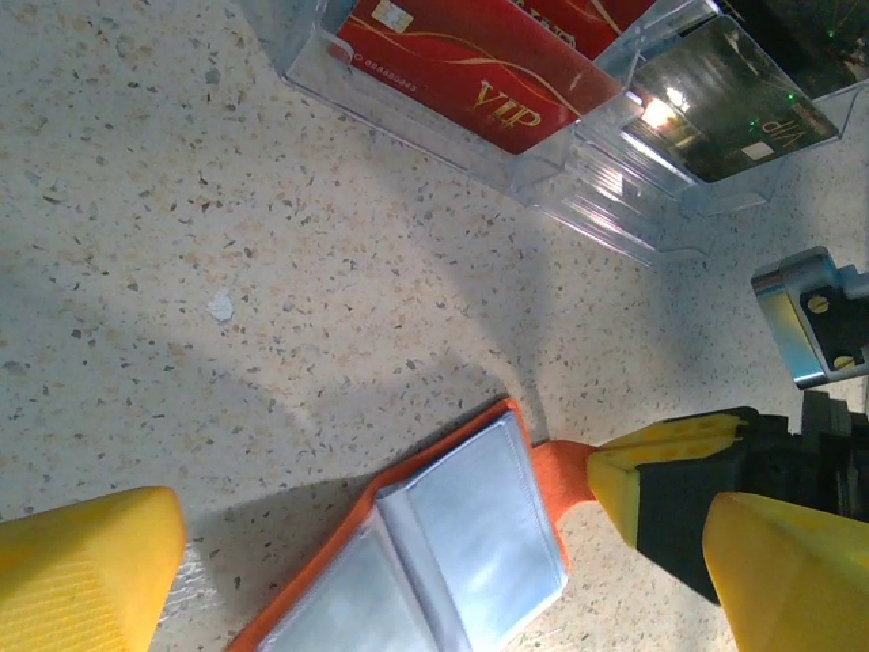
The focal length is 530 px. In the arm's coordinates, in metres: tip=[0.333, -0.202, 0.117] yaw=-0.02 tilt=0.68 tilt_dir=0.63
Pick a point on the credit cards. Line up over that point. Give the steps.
Credit cards: at (467, 60)
Where the gripper would land: (280, 403)
Offset right in the picture ≈ 0.054 m
Offset up in the picture ≈ 0.114 m
Picture right, in the arm's axes = (cos(yaw), sin(yaw)) = (cos(-0.02), sin(-0.02)) = (1.000, -0.020)
Picture up, in the arm's axes = (-sin(yaw), cos(yaw)) = (0.020, 1.000)
Move = offset right · picture right + offset up · picture up = 0.054 · (1.000, -0.020) + 0.114 · (0.020, 1.000) = (0.056, 0.113) m
Target = tip + move = (0.333, -0.202) + (0.056, 0.113) = (0.389, -0.089) m
Distance to move = √(0.056² + 0.113²) = 0.126 m
Already lined up (within 0.02 m)? 0.126 ≥ 0.02, so no
